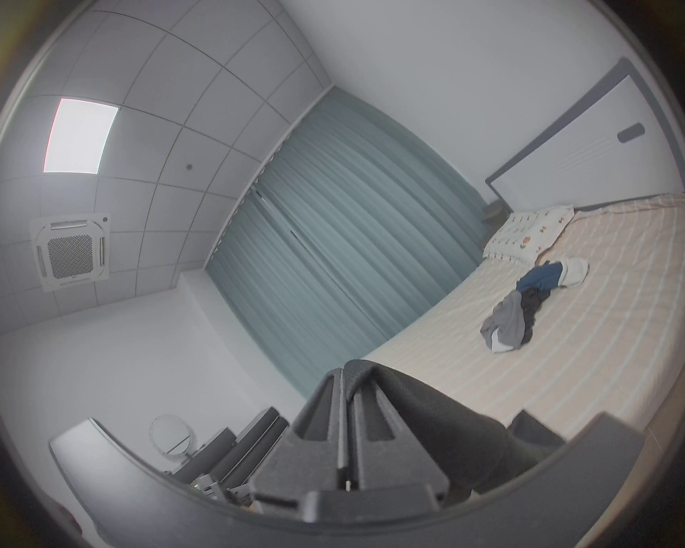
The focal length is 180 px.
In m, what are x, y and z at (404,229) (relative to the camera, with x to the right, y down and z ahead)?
(0.619, -0.442, 1.743)

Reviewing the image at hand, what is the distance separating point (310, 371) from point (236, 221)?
92.87 inches

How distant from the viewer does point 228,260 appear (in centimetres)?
252.9

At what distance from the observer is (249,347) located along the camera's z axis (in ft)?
8.04

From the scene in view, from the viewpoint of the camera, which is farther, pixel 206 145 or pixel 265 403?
pixel 265 403

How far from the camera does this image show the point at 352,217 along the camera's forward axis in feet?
6.17

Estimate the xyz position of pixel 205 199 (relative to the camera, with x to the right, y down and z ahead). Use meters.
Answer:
(-1.667, -0.903, 1.841)

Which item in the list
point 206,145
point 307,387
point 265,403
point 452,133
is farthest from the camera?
point 307,387

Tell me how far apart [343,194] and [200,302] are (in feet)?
8.16

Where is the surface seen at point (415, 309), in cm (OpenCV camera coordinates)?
(75.7, 36.4, 181.1)

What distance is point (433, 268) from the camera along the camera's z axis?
67.21 inches

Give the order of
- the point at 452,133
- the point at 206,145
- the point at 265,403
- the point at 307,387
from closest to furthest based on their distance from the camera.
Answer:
the point at 452,133
the point at 206,145
the point at 265,403
the point at 307,387

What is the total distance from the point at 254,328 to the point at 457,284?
2701 millimetres

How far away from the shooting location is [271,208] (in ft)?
7.10

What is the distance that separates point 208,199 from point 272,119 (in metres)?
1.22

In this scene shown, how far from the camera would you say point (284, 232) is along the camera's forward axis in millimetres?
2145

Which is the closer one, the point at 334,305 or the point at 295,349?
the point at 334,305

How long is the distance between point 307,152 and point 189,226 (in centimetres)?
175.4

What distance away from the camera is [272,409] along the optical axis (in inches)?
79.67

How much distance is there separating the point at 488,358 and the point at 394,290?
1301 millimetres

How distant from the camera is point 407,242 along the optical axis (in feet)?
5.75

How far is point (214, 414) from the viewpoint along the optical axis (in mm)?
1645
